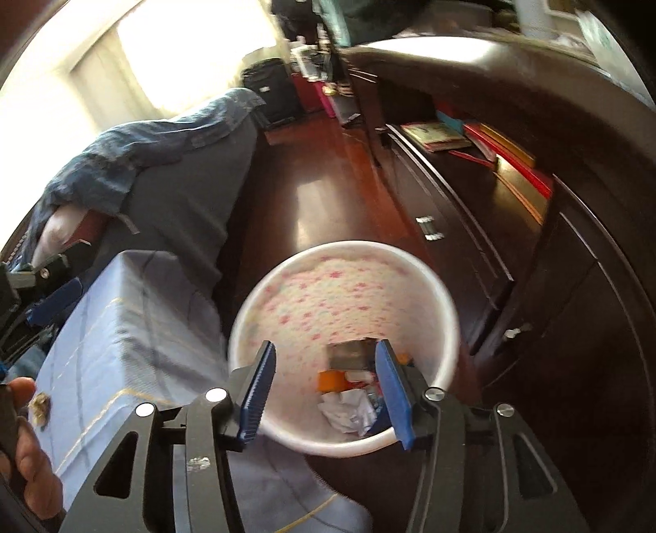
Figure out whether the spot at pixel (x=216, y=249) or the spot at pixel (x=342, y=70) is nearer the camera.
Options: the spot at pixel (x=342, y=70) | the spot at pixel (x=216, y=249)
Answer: the spot at pixel (x=216, y=249)
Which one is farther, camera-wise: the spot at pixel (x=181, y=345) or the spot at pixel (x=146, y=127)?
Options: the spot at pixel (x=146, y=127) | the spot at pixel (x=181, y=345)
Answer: the spot at pixel (x=146, y=127)
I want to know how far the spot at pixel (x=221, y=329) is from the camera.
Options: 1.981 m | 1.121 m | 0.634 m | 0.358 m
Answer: 0.634 m
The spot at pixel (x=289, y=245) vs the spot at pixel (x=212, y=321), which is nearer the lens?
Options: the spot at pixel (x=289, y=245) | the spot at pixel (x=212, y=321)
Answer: the spot at pixel (x=212, y=321)
